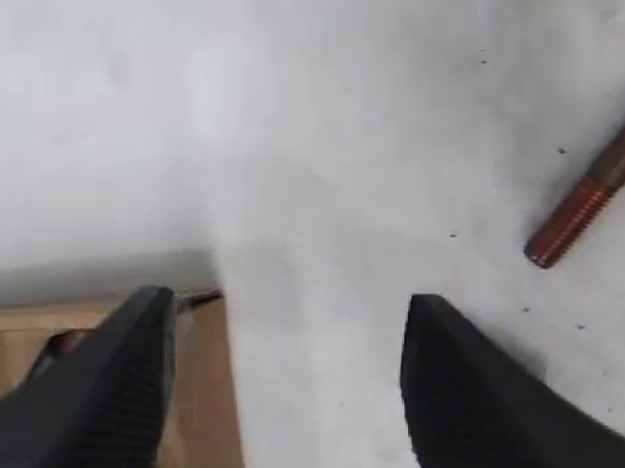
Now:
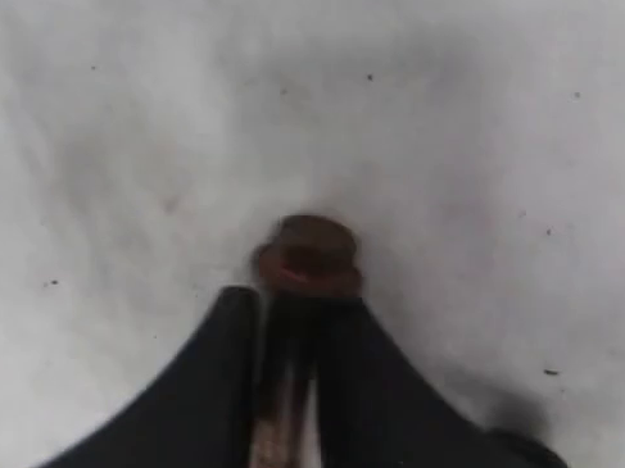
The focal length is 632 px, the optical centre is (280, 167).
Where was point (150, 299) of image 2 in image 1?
[555, 85]
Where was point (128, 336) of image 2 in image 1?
[526, 111]
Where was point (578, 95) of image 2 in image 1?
out of view
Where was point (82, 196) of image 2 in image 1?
[524, 3]
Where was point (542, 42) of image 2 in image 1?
out of view
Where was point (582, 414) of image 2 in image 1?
out of view
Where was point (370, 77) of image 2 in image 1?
out of view
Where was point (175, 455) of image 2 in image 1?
on the gripper
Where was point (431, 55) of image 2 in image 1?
out of view
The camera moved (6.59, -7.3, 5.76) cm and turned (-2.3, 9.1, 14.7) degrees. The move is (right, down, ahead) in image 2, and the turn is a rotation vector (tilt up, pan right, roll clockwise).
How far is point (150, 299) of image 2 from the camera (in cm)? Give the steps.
In image 1: (555, 85)
Lens distortion: small
Without the rotation = (555, 85) rotated by (2.3, -9.1, -14.7) degrees = (414, 12)
Disparity in y = 12 - 299 = -287 px
Pixels from centre = 12 - 167 = -155 px
Depth = (focal length * move down - pixels from centre * move ahead) / disparity = (632 * (-7.3) - (-155) * 5.76) / (-287) = (-4613.6 - (-892.8)) / (-287) = -3720.8 / (-287) = 13.0 cm
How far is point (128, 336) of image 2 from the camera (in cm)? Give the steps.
In image 1: (526, 111)
Lens distortion: small
Without the rotation = (526, 111) rotated by (2.3, -9.1, -14.7) degrees = (394, 43)
Disparity in y = 43 - 336 = -293 px
Pixels from centre = 43 - 167 = -124 px
Depth = (focal length * move down - pixels from centre * move ahead) / disparity = (632 * (-7.3) - (-124) * 5.76) / (-293) = (-4613.6 - (-714.24)) / (-293) = -3899.36 / (-293) = 13.3 cm
